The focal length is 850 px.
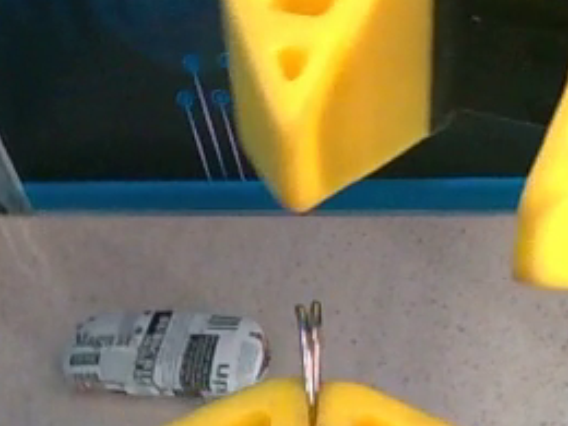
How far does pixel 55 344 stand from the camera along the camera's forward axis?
719 mm

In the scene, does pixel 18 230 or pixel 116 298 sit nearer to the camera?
pixel 116 298

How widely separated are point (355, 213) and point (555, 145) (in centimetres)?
66.3

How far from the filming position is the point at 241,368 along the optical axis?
0.613 meters

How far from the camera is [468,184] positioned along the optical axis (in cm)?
77.2

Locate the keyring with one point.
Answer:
(311, 357)

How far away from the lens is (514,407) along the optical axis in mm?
570

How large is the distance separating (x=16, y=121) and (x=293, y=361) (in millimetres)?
434

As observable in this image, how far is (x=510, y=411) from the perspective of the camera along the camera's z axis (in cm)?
56.8

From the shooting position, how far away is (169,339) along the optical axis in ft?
2.088

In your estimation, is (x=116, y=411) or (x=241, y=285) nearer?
(x=116, y=411)

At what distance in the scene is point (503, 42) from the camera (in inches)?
6.77

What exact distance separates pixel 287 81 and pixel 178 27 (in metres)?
0.668

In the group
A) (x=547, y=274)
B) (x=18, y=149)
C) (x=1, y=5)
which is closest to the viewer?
(x=547, y=274)

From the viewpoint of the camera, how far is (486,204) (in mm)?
749

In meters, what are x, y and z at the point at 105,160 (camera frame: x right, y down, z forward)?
(-0.187, -0.056, 0.897)

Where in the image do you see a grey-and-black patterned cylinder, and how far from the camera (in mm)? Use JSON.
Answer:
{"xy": [162, 352], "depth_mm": 632}

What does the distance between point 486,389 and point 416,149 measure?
0.262 metres

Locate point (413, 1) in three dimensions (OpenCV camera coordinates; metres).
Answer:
(0.022, -0.036, 0.140)
